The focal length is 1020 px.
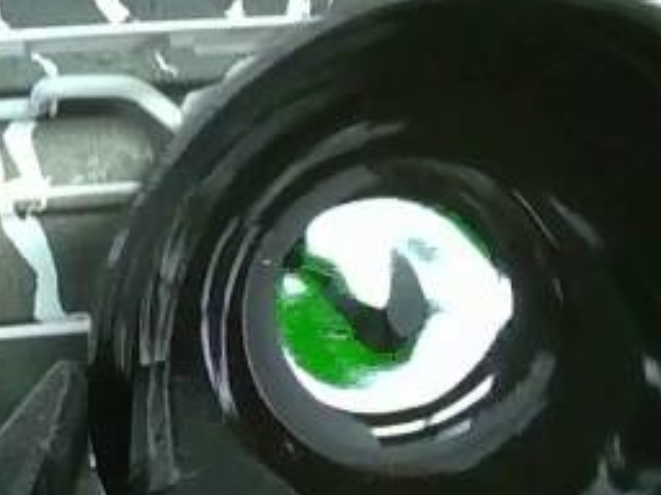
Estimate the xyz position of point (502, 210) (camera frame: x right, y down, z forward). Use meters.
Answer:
(0.029, -0.006, 0.180)

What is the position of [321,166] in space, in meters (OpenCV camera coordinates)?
(-0.002, -0.013, 0.172)

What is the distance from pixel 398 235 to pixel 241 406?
0.041 m

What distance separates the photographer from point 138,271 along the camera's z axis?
0.141 metres

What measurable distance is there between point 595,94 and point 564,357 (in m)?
0.047

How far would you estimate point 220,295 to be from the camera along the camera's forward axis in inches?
6.75

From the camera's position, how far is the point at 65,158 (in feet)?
0.773

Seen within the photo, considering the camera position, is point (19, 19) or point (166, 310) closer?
point (166, 310)

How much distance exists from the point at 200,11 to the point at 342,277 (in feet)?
0.306

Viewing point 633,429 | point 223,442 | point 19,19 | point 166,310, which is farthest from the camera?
point 19,19

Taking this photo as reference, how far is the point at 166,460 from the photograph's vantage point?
101 millimetres

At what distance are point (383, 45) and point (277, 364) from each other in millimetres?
61

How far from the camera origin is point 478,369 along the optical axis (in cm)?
18.3

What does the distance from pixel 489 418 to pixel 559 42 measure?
6.6 centimetres

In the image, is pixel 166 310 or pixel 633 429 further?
pixel 633 429

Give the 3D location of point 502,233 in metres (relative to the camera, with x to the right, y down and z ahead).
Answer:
(0.029, -0.002, 0.182)

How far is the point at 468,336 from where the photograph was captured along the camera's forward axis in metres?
0.184

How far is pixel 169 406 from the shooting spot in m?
0.120

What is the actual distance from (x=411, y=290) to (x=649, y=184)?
43 millimetres

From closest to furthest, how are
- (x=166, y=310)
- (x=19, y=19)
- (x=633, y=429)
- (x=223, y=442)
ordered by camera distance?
(x=223, y=442), (x=166, y=310), (x=633, y=429), (x=19, y=19)

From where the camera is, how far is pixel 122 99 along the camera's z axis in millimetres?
239

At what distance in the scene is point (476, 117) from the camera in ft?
0.551
